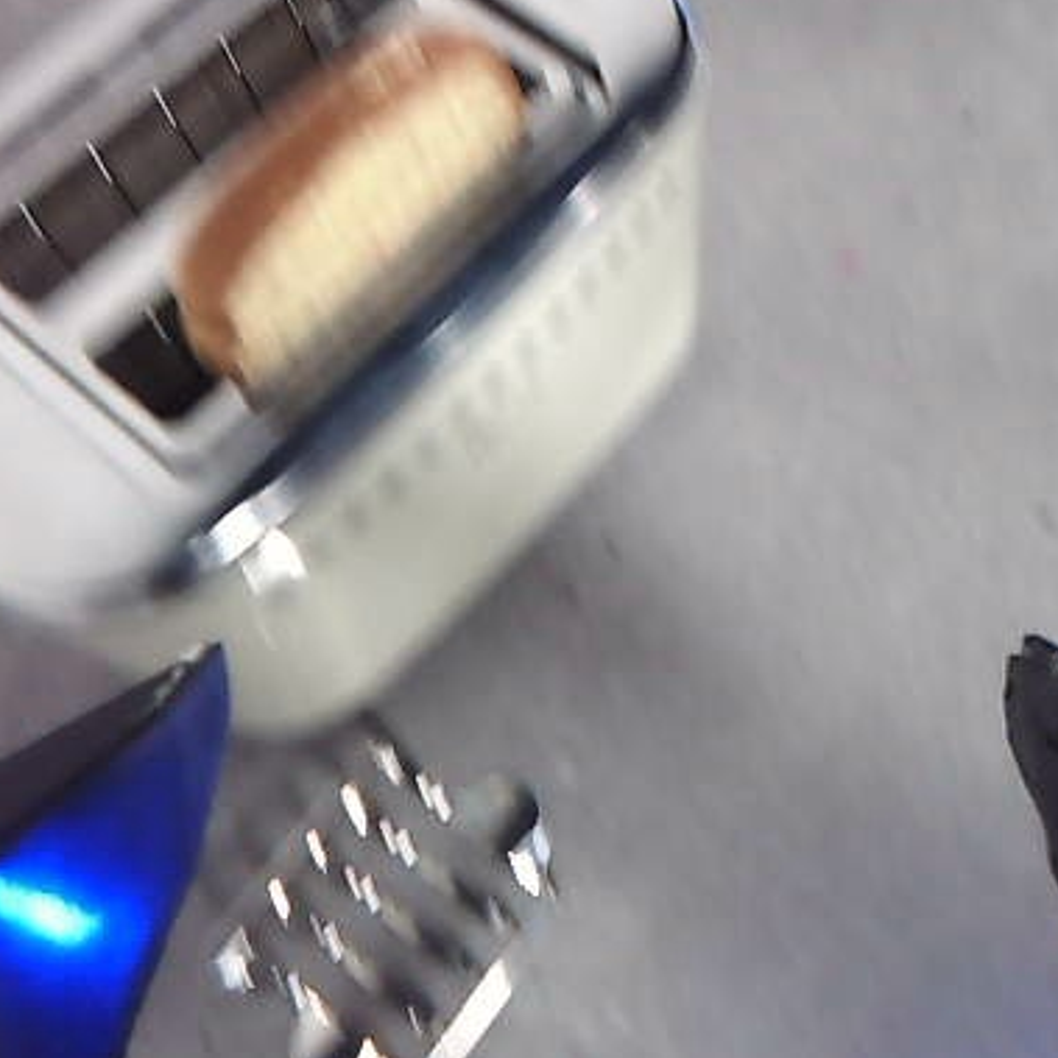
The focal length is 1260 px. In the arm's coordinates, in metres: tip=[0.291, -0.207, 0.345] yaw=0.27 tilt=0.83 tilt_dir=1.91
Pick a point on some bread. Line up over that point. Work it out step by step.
Bread: pixel (355, 205)
Spot straight below the gripper: (705, 950)
Error right in the image ~ -0.071 m
Error up in the image ~ 0.148 m
Image right, in the arm's axes = (cos(yaw), sin(yaw)) = (cos(0.27), sin(0.27)) = (0.964, 0.267)
Image up, in the arm's axes = (-sin(yaw), cos(yaw)) = (-0.267, 0.964)
Move = error right * image right + error up * image up = -0.071 * (0.964, 0.267) + 0.148 * (-0.267, 0.964) = (-0.108, 0.124) m
New position = tip + move = (0.291, -0.207) + (-0.108, 0.124) = (0.183, -0.083) m
Length of the move = sqrt((-0.108)**2 + 0.124**2) = 0.164 m
Lined up before the move (within 0.02 m)? 0.164 >= 0.02, so no
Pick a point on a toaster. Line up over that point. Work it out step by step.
Toaster: pixel (43, 475)
Spot straight below the gripper: (705, 950)
Error right in the image ~ -0.153 m
Error up in the image ~ 0.096 m
Image right, in the arm's axes = (cos(yaw), sin(yaw)) = (cos(0.27), sin(0.27)) = (0.964, 0.267)
Image up, in the arm's axes = (-sin(yaw), cos(yaw)) = (-0.267, 0.964)
Move = error right * image right + error up * image up = -0.153 * (0.964, 0.267) + 0.096 * (-0.267, 0.964) = (-0.173, 0.052) m
New position = tip + move = (0.291, -0.207) + (-0.173, 0.052) = (0.118, -0.155) m
Length of the move = sqrt((-0.173)**2 + 0.052**2) = 0.181 m
Lined up before the move (within 0.02 m)? 0.181 >= 0.02, so no
